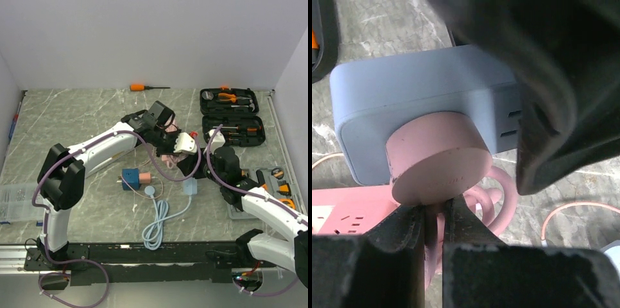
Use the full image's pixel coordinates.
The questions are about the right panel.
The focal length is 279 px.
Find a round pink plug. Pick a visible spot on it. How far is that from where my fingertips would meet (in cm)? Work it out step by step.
Where the fingertips would meet: pixel (441, 188), depth: about 14.9 cm
Round pink plug: pixel (438, 161), depth: about 8.4 cm
Ahead = object depth - fingertip depth = 8.4 - 14.9 = -6.5 cm
Right of the fingertips: about 0.2 cm
Down from the fingertips: about -1.6 cm
Straight-line distance = sqrt(ahead^2 + right^2 + down^2) = sqrt((-6.5)^2 + 0.2^2 + (-1.6)^2) = 6.7 cm
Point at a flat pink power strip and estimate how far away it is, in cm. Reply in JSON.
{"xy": [341, 216], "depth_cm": 23.0}
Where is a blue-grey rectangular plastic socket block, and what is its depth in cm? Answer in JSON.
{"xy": [418, 84], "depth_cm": 8.8}
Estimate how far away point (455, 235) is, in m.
0.080
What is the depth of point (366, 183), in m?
0.103
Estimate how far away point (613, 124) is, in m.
0.078
